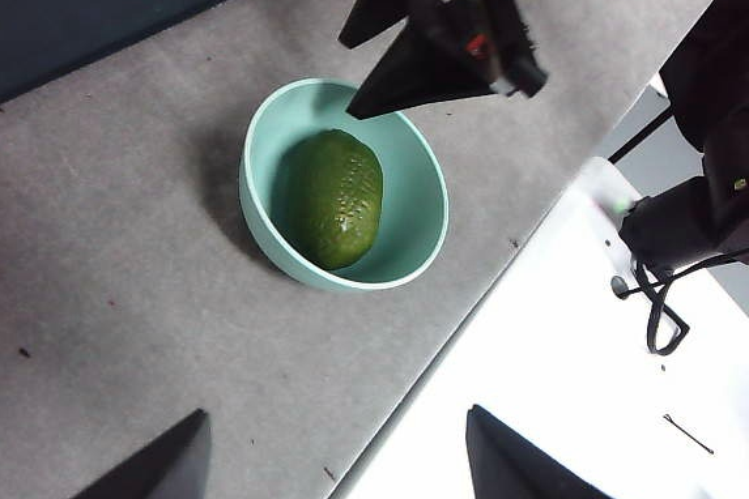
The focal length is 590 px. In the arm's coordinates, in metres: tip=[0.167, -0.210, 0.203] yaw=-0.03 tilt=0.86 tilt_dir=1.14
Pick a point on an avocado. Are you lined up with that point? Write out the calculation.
Avocado: pixel (335, 199)
Where the gripper would land if lowered straight down: (178, 493)
Gap right in the image ~ 0.056 m
Gap up in the image ~ 0.146 m
Image right, in the arm's axes = (cos(yaw), sin(yaw)) = (cos(-0.03), sin(-0.03)) = (1.000, -0.030)
Image up, in the arm's axes = (-sin(yaw), cos(yaw)) = (0.030, 1.000)
Move = gap right * image right + gap up * image up = 0.056 * (1.000, -0.030) + 0.146 * (0.030, 1.000) = (0.060, 0.144) m
New position = tip + move = (0.167, -0.210) + (0.060, 0.144) = (0.227, -0.066) m
Length of the move = sqrt(0.060**2 + 0.144**2) = 0.156 m
Lined up (within 0.02 m)? 0.156 >= 0.02, so no
